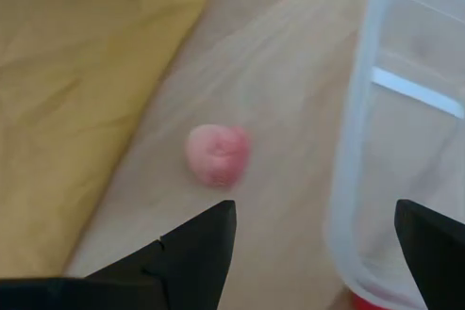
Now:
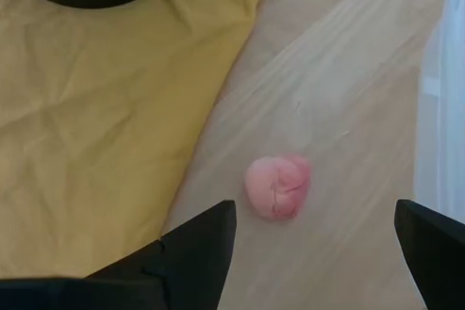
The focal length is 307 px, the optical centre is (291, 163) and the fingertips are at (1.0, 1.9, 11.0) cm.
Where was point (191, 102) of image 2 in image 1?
[138, 74]
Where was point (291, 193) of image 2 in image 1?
[230, 159]
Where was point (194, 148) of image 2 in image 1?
[139, 117]
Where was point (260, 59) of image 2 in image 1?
[210, 40]
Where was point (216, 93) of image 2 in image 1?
[163, 68]
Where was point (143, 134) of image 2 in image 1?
[87, 101]
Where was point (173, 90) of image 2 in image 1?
[119, 62]
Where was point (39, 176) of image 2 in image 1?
out of view
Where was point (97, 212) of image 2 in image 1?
[35, 173]
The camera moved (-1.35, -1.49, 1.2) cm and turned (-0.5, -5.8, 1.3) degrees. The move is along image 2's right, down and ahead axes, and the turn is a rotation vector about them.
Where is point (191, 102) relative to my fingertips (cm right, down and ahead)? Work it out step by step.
Match in image 1: (138, 74)
Lens distortion: small
Corrected for the turn = (138, 74) rotated by (0.5, 5.8, -1.3) degrees = (173, 78)
Shift in y = 78 - 102 = -24 px
Pixels from centre = 78 - 163 = -85 px
Depth = (focal length * move down - pixels from centre * move ahead) / shift = (307 * (-1.49) - (-85) * 1.2) / (-24) = (-457.43 - (-102)) / (-24) = -355.43 / (-24) = 14.8 cm
Right of the camera = (x - centre x) * depth / focal length = (191 - 291) * 14.8 / 307 = -4.8 cm
Down from the camera = (y - centre y) * depth / focal length = (102 - 163) * 14.8 / 307 = -2.9 cm
From the fingertips = (right, down, depth) - fingertips = (-4.8, -2.9, 14.8) - (1.0, 1.9, 11.0) = (-5.8, -4.8, 3.8) cm
Would the fingertips close on that exact spot? no
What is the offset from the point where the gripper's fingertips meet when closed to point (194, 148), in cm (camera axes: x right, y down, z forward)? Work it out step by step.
Match in image 1: (139, 117)
Lens distortion: small
Corrected for the turn = (139, 117) rotated by (0.5, 5.8, -1.3) degrees = (175, 119)
Shift in y = 119 - 148 = -29 px
Pixels from centre = 119 - 163 = -44 px
Depth = (focal length * move down - pixels from centre * move ahead) / shift = (307 * (-1.49) - (-44) * 1.2) / (-29) = (-457.43 - (-52.8)) / (-29) = -404.63 / (-29) = 14.0 cm
Right of the camera = (x - centre x) * depth / focal length = (194 - 291) * 14.0 / 307 = -4.4 cm
Down from the camera = (y - centre y) * depth / focal length = (148 - 163) * 14.0 / 307 = -0.7 cm
From the fingertips = (right, down, depth) - fingertips = (-4.4, -0.7, 14.0) - (1.0, 1.9, 11.0) = (-5.4, -2.6, 3.0) cm
Would the fingertips close on that exact spot? no
